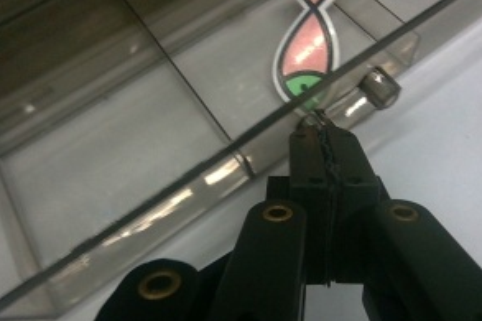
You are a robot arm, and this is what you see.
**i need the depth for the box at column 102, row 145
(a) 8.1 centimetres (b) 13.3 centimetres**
(b) 13.3 centimetres

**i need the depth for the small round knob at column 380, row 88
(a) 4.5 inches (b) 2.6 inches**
(a) 4.5 inches

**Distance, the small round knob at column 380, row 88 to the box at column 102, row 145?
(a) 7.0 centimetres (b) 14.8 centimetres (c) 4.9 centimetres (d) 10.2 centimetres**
(d) 10.2 centimetres

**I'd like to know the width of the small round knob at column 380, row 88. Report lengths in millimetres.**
13 millimetres

